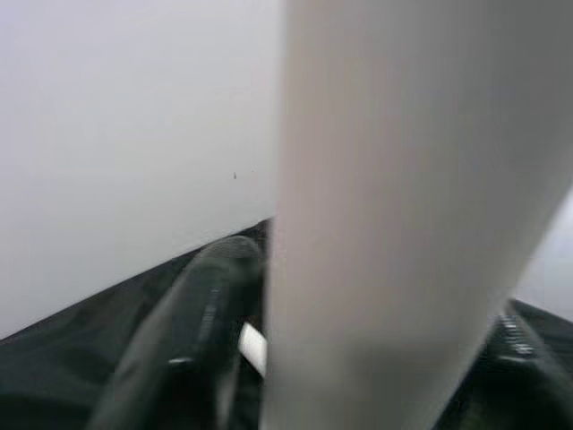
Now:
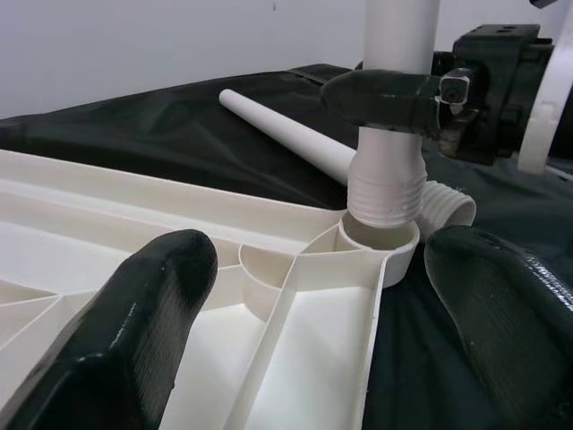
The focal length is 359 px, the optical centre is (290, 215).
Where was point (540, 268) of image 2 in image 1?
on the gripper
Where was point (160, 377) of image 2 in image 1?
on the gripper
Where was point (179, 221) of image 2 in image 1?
out of view
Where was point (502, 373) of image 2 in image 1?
on the gripper
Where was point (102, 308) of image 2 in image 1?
on the gripper
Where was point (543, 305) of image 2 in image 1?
on the gripper
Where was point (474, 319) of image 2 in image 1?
on the gripper
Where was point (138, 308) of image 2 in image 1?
on the gripper
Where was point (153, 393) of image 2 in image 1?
on the gripper
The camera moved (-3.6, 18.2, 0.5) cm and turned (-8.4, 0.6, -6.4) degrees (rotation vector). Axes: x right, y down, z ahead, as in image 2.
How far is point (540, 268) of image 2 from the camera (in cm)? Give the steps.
Match in image 1: it moves with the camera, so can't triangulate
Depth: about 6.7 cm
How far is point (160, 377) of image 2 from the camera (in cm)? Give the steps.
Match in image 1: it moves with the camera, so can't triangulate
Depth: about 6.9 cm
